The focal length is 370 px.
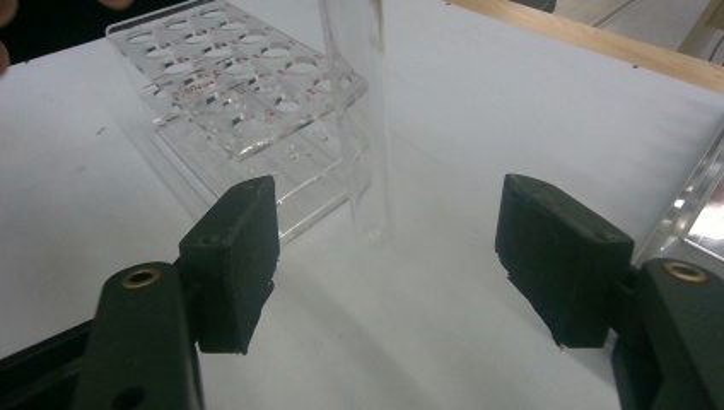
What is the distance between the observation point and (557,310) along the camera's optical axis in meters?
0.080

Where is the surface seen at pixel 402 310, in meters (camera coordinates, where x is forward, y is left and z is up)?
(0.182, -0.020, -0.051)

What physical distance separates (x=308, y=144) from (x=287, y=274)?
85mm

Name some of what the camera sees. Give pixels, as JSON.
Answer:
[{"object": "clear tube", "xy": [359, 111]}, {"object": "empty clear rack", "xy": [239, 94]}]

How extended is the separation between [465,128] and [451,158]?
0.034 meters

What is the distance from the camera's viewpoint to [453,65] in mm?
326

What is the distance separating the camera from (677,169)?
24.0 cm

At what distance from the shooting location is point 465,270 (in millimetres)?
195

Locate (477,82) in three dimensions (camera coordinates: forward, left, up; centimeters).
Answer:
(30.7, -9.7, 10.2)

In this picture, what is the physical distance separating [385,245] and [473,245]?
0.049 meters

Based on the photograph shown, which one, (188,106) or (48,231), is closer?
(188,106)

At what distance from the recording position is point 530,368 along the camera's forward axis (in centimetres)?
16.3

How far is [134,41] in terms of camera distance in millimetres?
221

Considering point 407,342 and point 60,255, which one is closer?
point 407,342

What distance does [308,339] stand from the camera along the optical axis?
173mm

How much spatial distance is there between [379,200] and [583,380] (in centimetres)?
13.3

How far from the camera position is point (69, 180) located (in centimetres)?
24.3

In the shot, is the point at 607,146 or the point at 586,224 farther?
the point at 607,146
